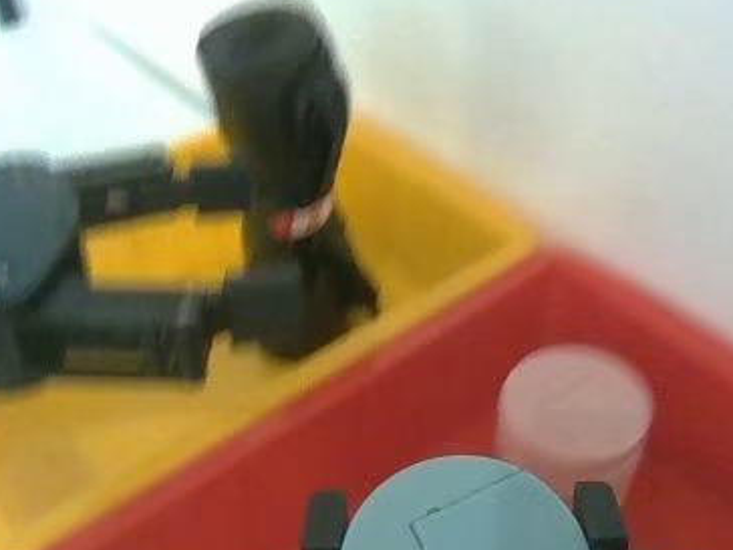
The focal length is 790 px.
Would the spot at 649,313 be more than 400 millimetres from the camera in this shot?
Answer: No.
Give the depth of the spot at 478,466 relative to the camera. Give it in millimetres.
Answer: Approx. 150 millimetres.
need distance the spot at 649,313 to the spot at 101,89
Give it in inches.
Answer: Approx. 17.5 inches.
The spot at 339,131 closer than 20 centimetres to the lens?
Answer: No.
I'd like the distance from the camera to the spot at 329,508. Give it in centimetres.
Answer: Approx. 15.3 centimetres.
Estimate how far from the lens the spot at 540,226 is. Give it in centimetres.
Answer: Approx. 35.9 centimetres.
